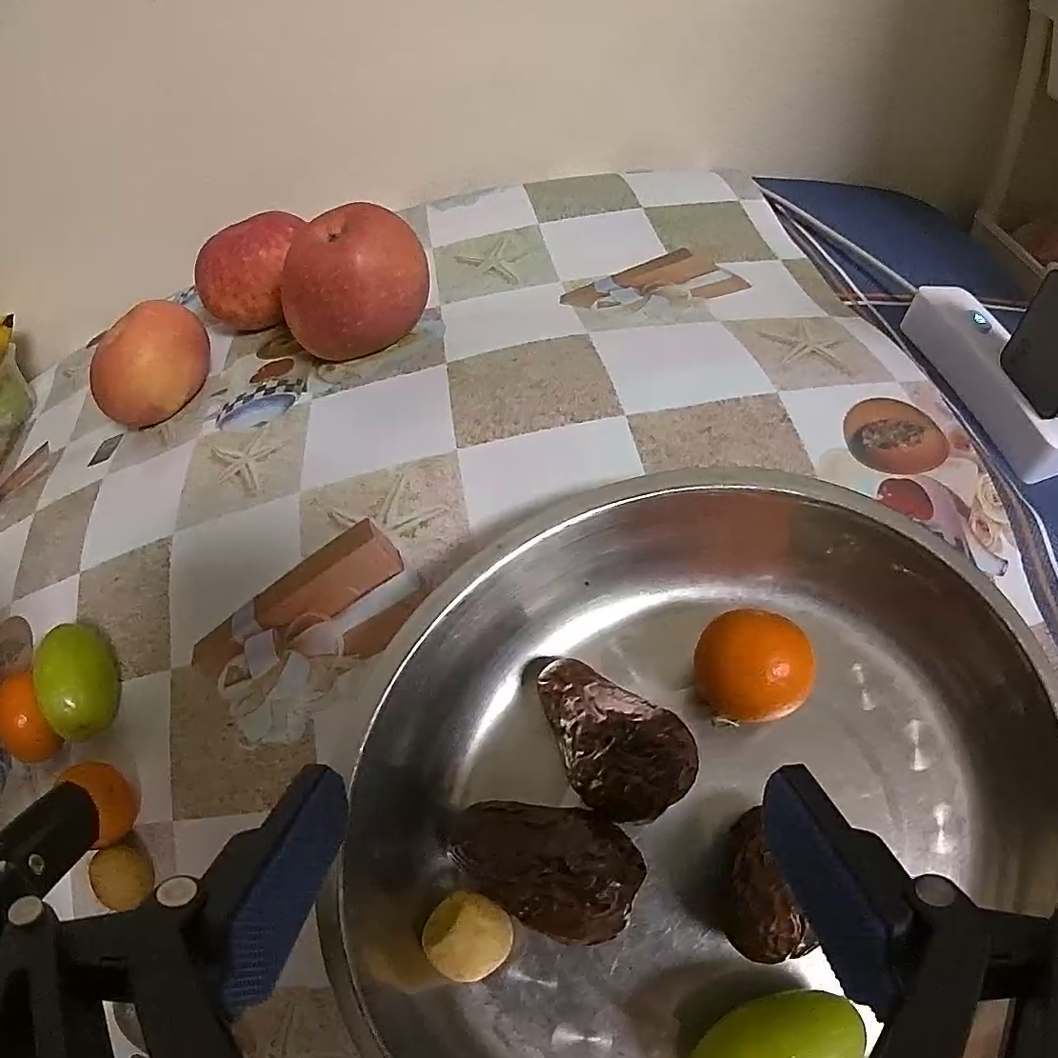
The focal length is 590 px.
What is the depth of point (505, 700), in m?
0.18
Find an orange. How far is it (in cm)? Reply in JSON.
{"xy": [756, 666], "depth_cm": 15.3}
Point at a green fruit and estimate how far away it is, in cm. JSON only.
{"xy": [783, 1052], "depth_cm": 10.4}
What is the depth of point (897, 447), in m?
0.20
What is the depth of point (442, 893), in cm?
15.8
